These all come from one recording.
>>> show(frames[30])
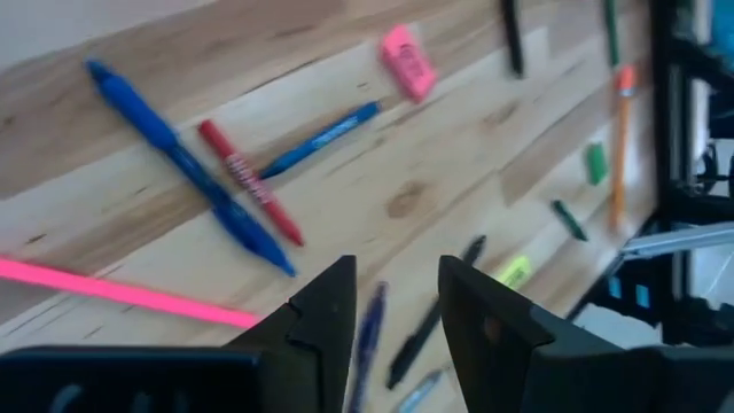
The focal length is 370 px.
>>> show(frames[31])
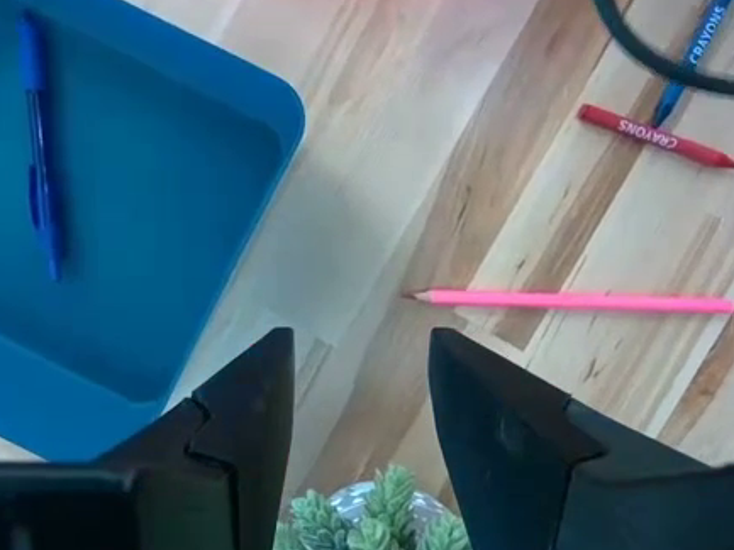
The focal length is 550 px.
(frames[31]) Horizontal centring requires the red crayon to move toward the left.
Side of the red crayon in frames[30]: left.
